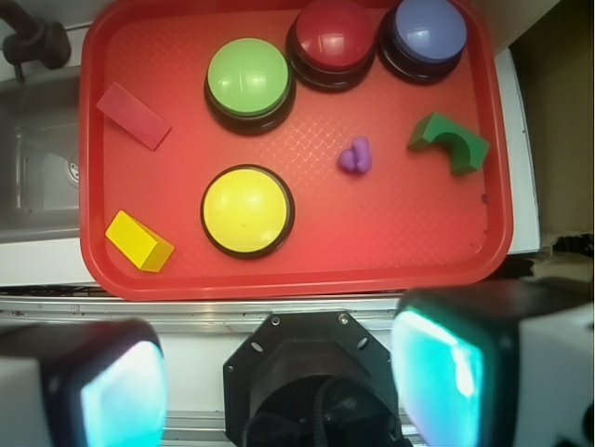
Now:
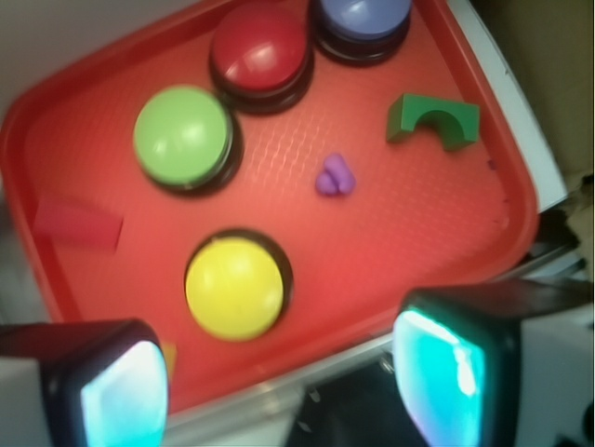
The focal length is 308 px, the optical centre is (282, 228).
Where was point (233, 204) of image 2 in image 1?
[266, 149]
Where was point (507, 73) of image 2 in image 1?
[523, 132]
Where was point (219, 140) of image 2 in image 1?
[275, 94]
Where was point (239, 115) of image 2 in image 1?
[296, 83]
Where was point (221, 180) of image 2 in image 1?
[264, 126]
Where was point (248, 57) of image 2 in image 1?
[322, 39]
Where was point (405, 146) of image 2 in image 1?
[420, 157]
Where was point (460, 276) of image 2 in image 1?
[427, 275]
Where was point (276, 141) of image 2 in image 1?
[319, 113]
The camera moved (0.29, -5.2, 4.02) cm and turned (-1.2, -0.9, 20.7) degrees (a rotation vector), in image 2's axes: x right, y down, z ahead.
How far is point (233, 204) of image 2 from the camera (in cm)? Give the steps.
Match in image 1: (266, 149)
Lens distortion: small
With the camera's turn undone = (266, 149) rotated by (1.2, 0.9, -20.7) degrees = (243, 152)
Shift in y = 152 - 204 = -52 px
Pixels from centre = 152 - 228 = -76 px
Depth = (focal length * move down - pixels from centre * move ahead) / shift = (308 * (-5.2) - (-76) * 4.02) / (-52) = (-1601.6 - (-305.52)) / (-52) = -1296.08 / (-52) = 24.9 cm
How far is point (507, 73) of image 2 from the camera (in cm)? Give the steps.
Match in image 1: (523, 132)
Lens distortion: too large to triangulate
Depth ≈ 26.0 cm
